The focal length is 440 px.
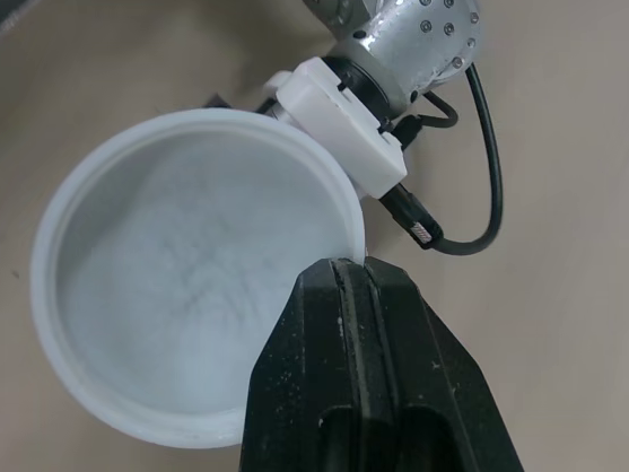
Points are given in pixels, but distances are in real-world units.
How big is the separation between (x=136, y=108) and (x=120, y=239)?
136 millimetres

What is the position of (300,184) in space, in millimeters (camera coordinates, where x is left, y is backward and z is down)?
(3, -106, -12)

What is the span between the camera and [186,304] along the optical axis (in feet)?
0.359

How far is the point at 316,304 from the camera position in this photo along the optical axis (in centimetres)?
7.1

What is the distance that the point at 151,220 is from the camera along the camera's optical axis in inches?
4.17

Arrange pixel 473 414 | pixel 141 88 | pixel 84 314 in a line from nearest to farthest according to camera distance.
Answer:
pixel 473 414, pixel 84 314, pixel 141 88

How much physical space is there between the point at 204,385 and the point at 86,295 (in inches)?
1.32

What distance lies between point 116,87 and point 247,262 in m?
0.150

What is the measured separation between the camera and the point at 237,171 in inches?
4.18

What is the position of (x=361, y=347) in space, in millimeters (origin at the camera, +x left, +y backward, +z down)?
(-7, -64, 16)

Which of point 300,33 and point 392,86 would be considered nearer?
point 392,86

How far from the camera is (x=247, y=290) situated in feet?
0.369

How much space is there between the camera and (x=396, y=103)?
0.192 metres

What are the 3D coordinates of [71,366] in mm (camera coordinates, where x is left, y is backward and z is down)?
(48, -86, 26)

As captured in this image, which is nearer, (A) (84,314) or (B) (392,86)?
(A) (84,314)

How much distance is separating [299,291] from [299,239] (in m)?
0.038

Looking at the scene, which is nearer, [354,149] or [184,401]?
[184,401]

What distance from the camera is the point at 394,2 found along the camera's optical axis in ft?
0.630

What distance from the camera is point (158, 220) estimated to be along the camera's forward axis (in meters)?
0.107

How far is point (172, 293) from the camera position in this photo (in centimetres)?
10.9

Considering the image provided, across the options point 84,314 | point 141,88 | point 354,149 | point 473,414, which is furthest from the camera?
point 141,88

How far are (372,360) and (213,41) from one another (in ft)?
0.718

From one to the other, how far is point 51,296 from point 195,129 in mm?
45
